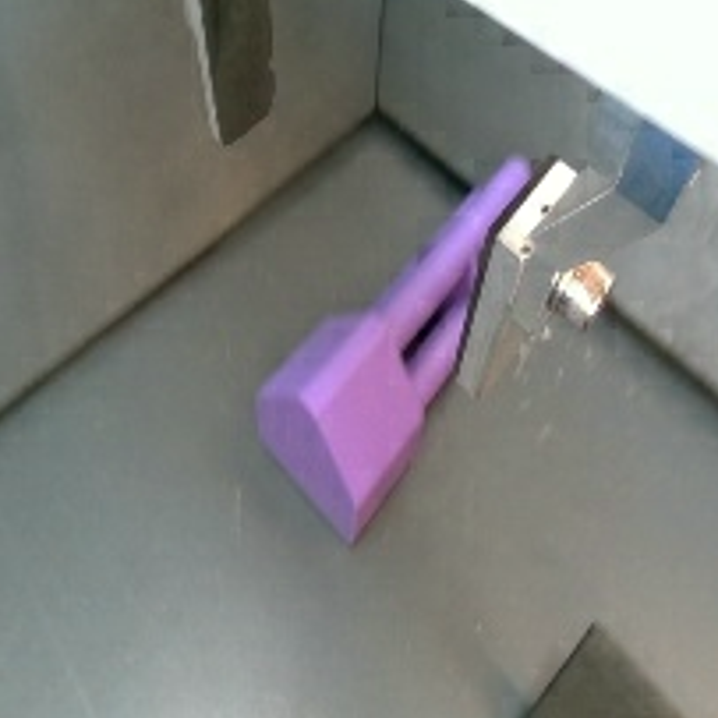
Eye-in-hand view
The photo places point (390, 415) at a depth of 0.207 m.
Between point (270, 595) and point (114, 160), the greater distance from the camera belongs to point (114, 160).
In the comparison between point (426, 228) and point (171, 680), the closer to the camera is point (171, 680).
In the depth comparison of point (33, 578) and point (624, 716), the closer one is point (624, 716).
